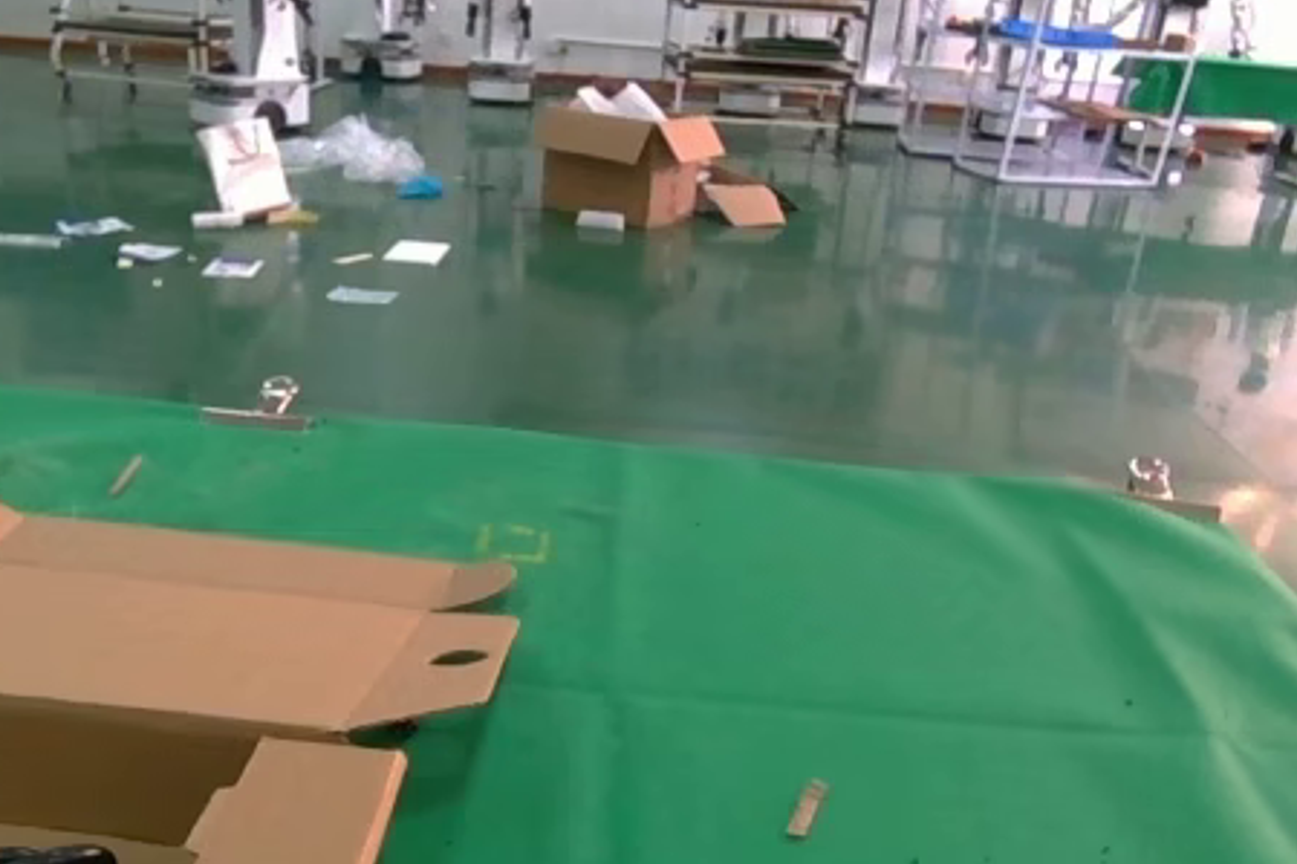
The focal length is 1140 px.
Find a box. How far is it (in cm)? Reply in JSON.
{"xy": [631, 169], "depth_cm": 404.9}
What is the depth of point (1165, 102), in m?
4.794
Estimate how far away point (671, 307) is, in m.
3.383
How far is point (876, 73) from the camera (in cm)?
549.3
